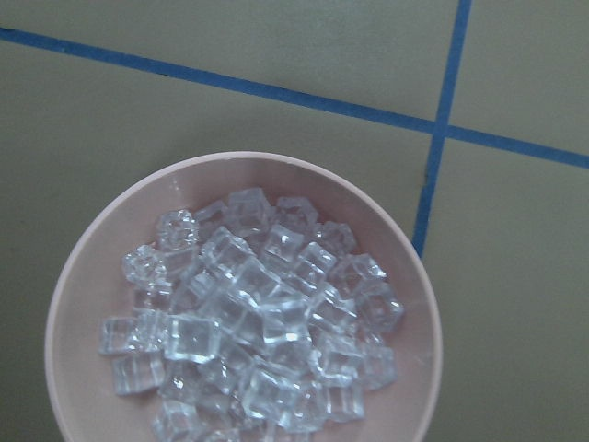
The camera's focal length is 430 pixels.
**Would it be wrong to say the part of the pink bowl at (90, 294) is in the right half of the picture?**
yes

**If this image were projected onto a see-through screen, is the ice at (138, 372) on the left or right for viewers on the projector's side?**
left

